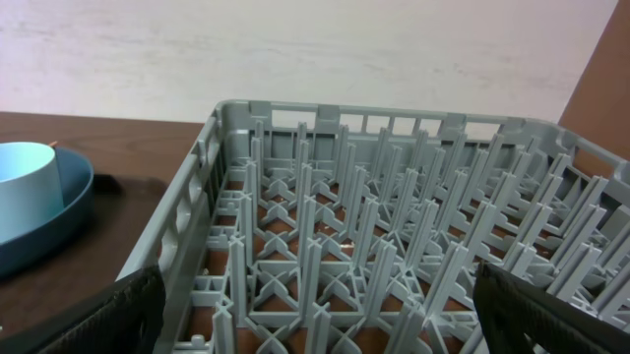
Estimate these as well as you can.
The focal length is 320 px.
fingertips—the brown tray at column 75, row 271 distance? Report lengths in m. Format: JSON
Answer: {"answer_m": 0.291}
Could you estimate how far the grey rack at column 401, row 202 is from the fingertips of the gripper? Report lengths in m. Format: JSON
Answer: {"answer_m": 0.272}
